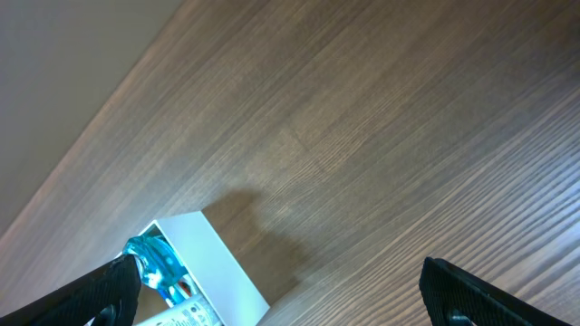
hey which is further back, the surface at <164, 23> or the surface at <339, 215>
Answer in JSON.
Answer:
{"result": "surface at <164, 23>"}
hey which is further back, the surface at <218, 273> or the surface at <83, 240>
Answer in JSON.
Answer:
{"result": "surface at <83, 240>"}
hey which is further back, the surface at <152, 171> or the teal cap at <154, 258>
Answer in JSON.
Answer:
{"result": "surface at <152, 171>"}
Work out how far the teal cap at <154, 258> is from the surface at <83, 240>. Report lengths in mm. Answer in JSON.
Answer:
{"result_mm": 303}
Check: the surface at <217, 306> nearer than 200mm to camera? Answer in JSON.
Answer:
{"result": false}
